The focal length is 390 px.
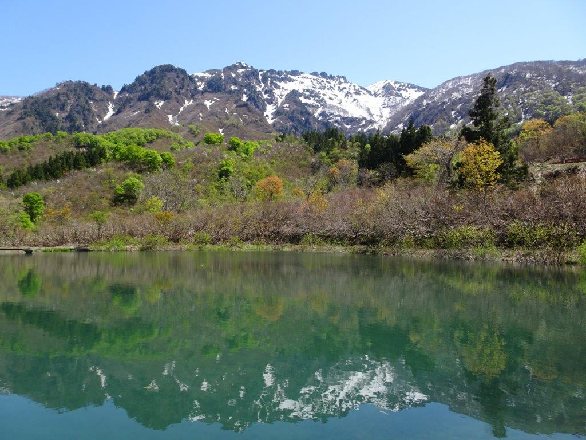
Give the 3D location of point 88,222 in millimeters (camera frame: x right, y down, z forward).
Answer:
(-24632, 241, 47250)

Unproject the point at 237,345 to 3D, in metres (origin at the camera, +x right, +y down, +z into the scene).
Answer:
(-1.27, 2.88, 9.04)

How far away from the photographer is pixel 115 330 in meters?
10.3

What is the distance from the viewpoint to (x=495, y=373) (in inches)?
285

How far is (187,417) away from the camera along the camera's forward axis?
5812mm

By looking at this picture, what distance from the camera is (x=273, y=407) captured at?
20.2 feet

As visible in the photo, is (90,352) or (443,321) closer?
(90,352)

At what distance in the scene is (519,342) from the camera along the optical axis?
902 cm

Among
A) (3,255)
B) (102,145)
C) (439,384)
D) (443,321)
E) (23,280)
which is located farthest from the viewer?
(102,145)

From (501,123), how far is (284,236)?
24710 millimetres

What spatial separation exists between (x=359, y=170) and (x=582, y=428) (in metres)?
58.0

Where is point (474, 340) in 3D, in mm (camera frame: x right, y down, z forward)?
(4258, 2819, 9227)

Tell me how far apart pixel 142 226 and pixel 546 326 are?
139 ft

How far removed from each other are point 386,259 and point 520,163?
1738 centimetres

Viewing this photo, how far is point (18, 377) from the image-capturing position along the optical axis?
7309 mm

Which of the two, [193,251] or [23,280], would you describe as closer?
[23,280]

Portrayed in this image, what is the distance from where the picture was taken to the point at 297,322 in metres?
11.1

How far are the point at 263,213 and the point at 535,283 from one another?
3182 centimetres

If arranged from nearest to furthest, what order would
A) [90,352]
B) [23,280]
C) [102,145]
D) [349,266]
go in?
[90,352] → [23,280] → [349,266] → [102,145]

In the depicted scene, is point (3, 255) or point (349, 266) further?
point (3, 255)

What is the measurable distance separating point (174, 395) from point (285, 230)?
3787cm

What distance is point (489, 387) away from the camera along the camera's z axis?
21.9 feet

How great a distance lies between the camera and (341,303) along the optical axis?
535 inches
